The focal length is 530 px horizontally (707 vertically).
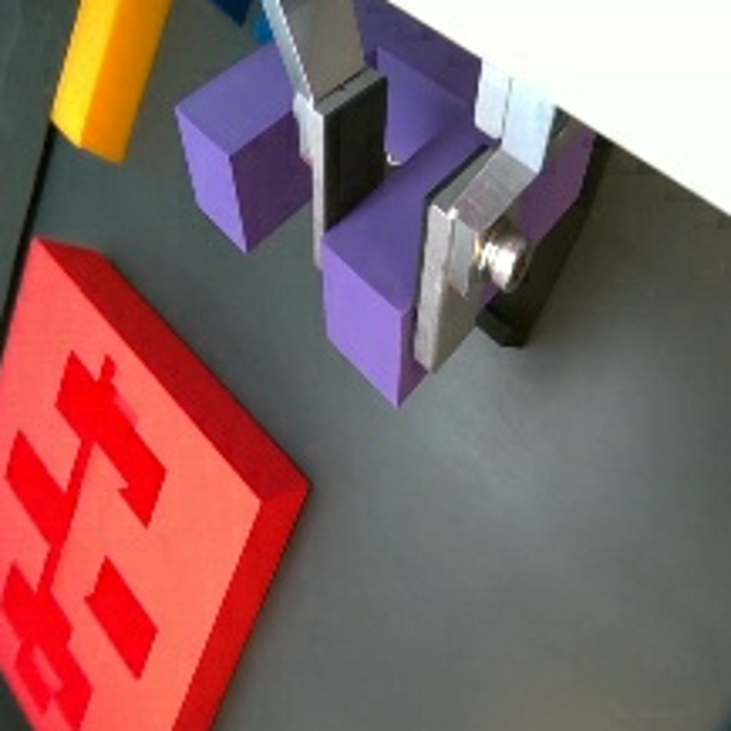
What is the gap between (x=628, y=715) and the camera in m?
0.247

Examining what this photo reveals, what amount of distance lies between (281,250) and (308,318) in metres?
0.038

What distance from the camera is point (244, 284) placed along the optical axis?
0.349 meters

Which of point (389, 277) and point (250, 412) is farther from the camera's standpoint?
point (250, 412)

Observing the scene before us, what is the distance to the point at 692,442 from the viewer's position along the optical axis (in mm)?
237

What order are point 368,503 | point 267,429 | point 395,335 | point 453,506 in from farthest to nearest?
point 267,429 → point 368,503 → point 453,506 → point 395,335

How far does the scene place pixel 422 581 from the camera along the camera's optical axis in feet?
0.962

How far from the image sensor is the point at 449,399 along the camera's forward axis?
28.7 centimetres

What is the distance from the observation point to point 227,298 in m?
0.355

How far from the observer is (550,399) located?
0.264 meters

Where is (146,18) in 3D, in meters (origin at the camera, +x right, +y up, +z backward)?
(-0.152, 0.181, -0.369)

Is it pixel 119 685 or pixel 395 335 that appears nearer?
pixel 395 335

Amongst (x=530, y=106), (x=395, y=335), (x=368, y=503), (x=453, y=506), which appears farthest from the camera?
(x=368, y=503)

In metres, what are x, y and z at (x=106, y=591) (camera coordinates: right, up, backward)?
(-0.182, -0.119, -0.361)

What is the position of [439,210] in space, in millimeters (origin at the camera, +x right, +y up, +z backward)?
(16, 25, -115)

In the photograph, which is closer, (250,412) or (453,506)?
(453,506)

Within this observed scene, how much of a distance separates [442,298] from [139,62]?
0.345m

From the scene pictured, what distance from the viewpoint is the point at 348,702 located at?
1.028ft

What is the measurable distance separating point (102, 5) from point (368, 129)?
30.5 centimetres

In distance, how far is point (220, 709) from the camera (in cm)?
35.8

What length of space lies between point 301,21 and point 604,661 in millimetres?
248

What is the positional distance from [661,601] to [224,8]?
34.9cm

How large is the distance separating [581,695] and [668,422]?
0.109 metres
